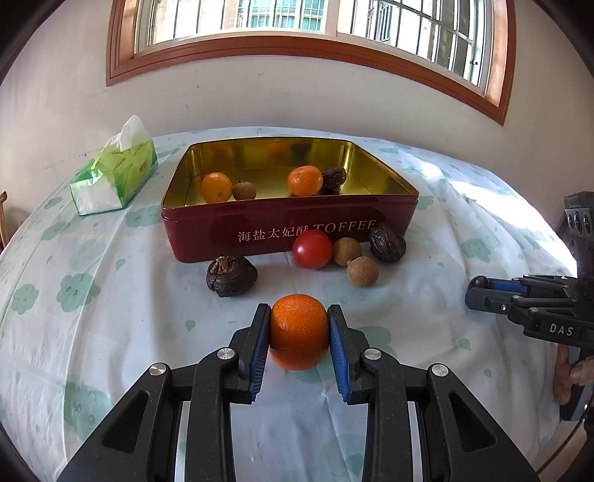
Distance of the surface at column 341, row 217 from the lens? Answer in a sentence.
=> The surface at column 341, row 217 is at a depth of 18.5 cm.
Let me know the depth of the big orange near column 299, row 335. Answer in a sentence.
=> Judging by eye, the big orange near column 299, row 335 is 10.2 cm from the camera.
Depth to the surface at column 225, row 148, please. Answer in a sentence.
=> The surface at column 225, row 148 lies at roughly 27.9 cm from the camera.
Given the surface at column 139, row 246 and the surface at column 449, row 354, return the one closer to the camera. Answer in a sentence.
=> The nearer to the camera, of the surface at column 139, row 246 and the surface at column 449, row 354, is the surface at column 449, row 354.
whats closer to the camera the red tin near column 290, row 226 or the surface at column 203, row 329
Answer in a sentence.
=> In this photo, of the red tin near column 290, row 226 and the surface at column 203, row 329, the one closer to the camera is the surface at column 203, row 329.
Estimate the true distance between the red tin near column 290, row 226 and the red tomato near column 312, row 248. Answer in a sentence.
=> The segment joining the red tin near column 290, row 226 and the red tomato near column 312, row 248 has a length of 2.6 cm.
